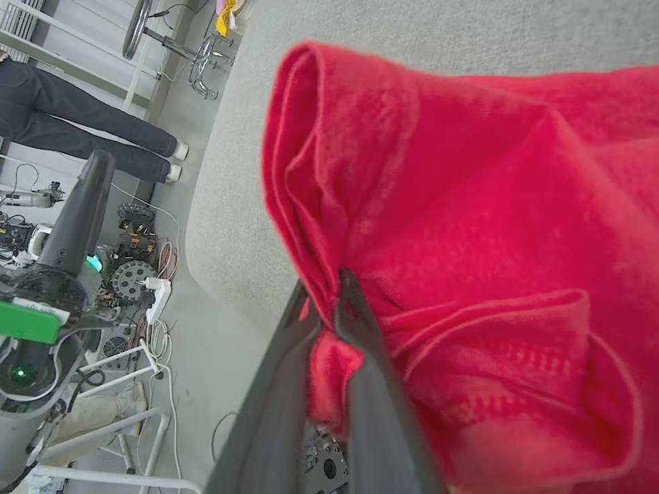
Operator: Quick one: depth of the point at 263,266?
Robot: Approx. 319 millimetres.
Operator: What is the depth value of the point at 493,22?
Robot: Approx. 178 millimetres.
Operator: depth from camera for the point at 249,266
Robot: Approx. 341 millimetres.
Operator: Let me know the depth of the point at 236,218.
Robot: Approx. 377 millimetres.
Operator: closer one? the point at 245,155 / the point at 90,271
Robot: The point at 90,271.
Operator: distance camera the point at 649,44
Robot: Approx. 126 millimetres.
